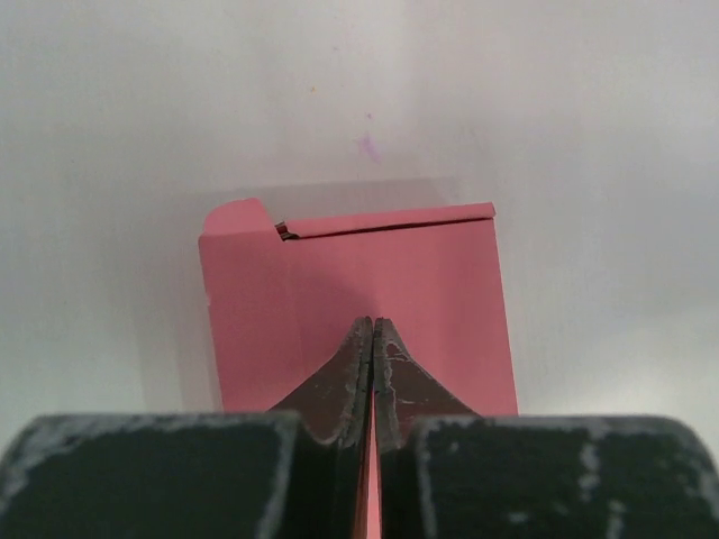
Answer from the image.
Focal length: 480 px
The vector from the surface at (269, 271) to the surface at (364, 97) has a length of 8.4 cm.
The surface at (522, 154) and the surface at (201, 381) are 16.5 cm apart.
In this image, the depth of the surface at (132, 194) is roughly 14.8 cm.
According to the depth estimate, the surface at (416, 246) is 16.2 cm from the camera.
